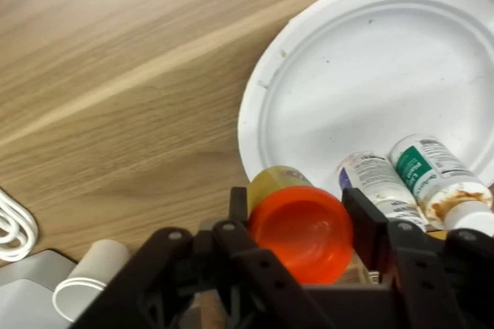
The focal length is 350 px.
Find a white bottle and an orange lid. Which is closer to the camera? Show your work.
White bottle: at (452, 195), depth ~ 22.6 cm
Orange lid: at (299, 222), depth ~ 15.5 cm
Comparison: 15.5 < 22.6
Answer: orange lid
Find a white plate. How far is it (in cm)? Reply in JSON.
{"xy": [396, 63], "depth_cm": 26.2}
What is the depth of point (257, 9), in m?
0.250
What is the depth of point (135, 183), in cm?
33.1
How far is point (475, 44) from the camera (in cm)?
24.4
